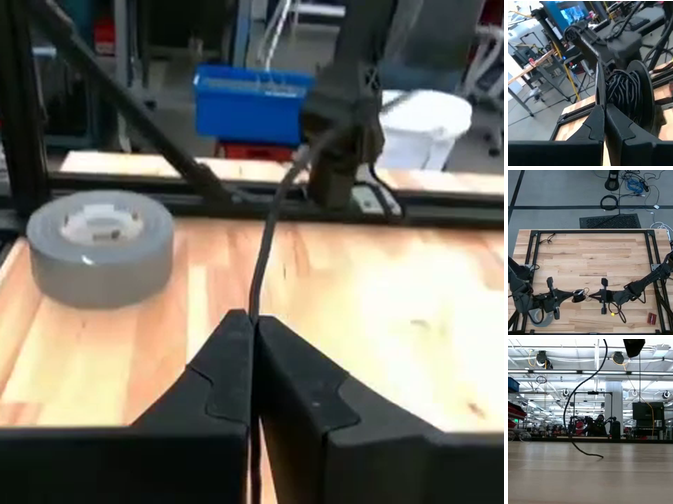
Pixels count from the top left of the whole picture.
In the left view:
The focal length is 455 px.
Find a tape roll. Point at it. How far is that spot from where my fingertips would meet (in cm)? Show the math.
Where the fingertips would meet: pixel (255, 332), depth: about 10.9 cm
Tape roll: pixel (101, 245), depth: about 39.3 cm
Ahead = object depth - fingertip depth = 39.3 - 10.9 = 28.4 cm
Right of the fingertips: about -10.5 cm
Down from the fingertips: about -2.6 cm
Distance = sqrt(ahead^2 + right^2 + down^2) = sqrt(28.4^2 + (-10.5)^2 + (-2.6)^2) = 30.4 cm
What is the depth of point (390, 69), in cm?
252.6
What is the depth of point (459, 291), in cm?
45.6
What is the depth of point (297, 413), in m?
0.070
